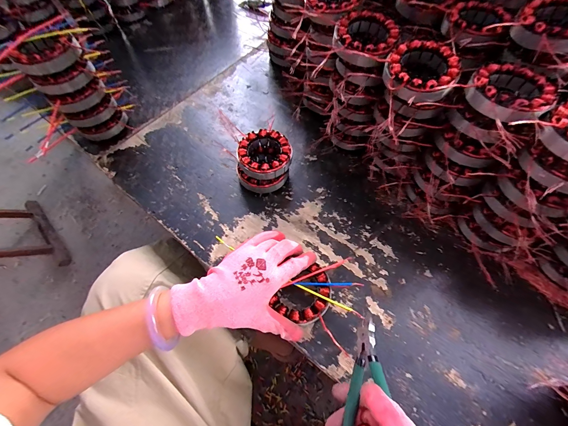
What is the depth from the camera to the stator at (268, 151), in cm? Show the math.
Opposite edges: (236, 154), (292, 154)
Actual size across the line of sight: about 9.1 cm
Size in pixels = 292 - 236 = 56 px
Focal length: about 270 px
Depth = focal length * actual size / size in pixels = 270 * 9.1 / 56 = 43.9 cm
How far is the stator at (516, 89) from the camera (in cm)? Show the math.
Opposite edges: (469, 81), (554, 106)
Actual size across the line of sight: about 10.4 cm
Size in pixels = sqrt((554 - 469)^2 + (106 - 81)^2) = 89 px
Depth = focal length * actual size / size in pixels = 270 * 10.4 / 89 = 31.6 cm
